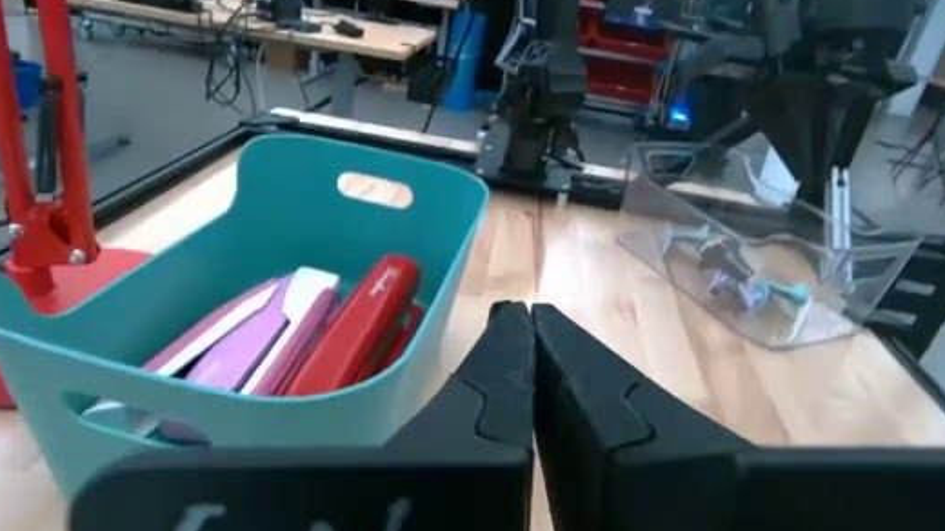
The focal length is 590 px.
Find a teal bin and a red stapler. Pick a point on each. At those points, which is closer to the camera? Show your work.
Teal bin: pixel (71, 355), depth ≈ 20.2 cm
Red stapler: pixel (368, 335), depth ≈ 34.0 cm
Depths: 20.2 < 34.0
Closer: teal bin
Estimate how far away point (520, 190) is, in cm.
75.2
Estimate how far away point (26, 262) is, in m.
0.353
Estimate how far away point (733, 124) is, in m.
0.707
